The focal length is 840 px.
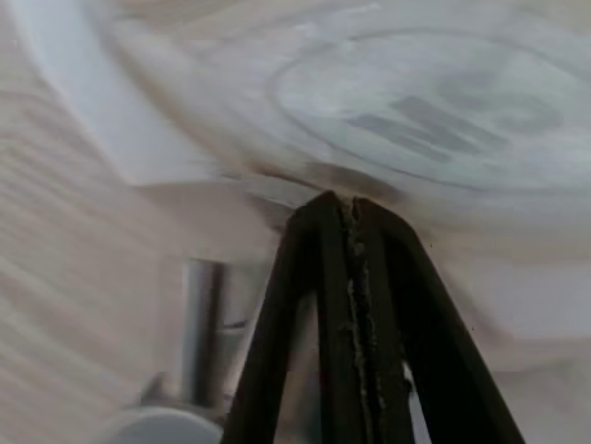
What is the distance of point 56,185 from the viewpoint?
399mm

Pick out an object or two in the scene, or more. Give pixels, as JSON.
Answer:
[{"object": "tap", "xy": [202, 329]}]

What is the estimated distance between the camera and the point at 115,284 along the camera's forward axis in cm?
38.6

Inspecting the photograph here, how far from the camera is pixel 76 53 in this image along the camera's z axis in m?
0.142

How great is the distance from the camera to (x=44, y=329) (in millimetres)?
386
